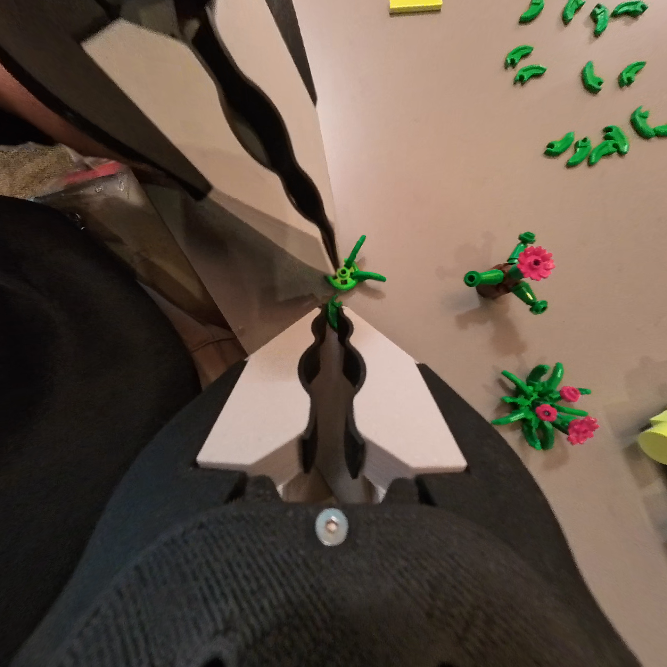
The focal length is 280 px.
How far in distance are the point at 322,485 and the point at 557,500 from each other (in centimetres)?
12.2

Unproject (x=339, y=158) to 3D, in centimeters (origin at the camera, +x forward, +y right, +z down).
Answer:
(16.6, 0.4, -10.3)

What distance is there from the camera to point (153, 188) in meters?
0.165

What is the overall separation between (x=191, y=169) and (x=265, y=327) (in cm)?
8.4

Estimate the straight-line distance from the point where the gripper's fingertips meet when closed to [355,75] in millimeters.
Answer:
144

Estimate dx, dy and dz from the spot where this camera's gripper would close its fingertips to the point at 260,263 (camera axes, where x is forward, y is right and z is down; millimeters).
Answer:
(7, -42, -26)

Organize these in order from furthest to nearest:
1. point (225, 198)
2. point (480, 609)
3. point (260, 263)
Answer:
point (260, 263), point (225, 198), point (480, 609)

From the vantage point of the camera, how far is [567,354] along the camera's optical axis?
152 mm

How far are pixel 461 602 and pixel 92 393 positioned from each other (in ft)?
0.504

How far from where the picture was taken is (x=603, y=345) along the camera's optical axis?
152 mm

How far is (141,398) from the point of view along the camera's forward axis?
0.447 feet

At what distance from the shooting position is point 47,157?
34.38 inches

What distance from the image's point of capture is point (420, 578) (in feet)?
0.144

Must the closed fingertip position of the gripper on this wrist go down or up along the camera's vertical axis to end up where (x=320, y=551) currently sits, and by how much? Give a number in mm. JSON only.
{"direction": "down", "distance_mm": 51}

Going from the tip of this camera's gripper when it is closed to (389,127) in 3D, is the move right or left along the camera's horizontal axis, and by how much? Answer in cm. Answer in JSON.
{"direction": "right", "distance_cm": 3.3}

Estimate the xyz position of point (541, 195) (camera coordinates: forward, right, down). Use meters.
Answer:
(0.161, 0.119, -0.080)

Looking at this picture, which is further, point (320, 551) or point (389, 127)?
point (389, 127)

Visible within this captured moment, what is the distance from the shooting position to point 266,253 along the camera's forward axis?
0.161 m

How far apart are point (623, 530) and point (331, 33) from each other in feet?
1.063

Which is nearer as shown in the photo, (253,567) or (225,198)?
(253,567)

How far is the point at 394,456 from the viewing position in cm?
6.6

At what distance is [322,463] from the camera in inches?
5.84

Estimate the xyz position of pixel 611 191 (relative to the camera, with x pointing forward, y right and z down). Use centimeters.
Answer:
(16.0, 15.9, -8.2)

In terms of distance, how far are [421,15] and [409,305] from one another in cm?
18.2

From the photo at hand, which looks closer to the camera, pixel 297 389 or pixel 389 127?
pixel 297 389

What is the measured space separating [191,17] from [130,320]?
131mm

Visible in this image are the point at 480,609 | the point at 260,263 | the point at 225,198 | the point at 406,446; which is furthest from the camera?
the point at 260,263
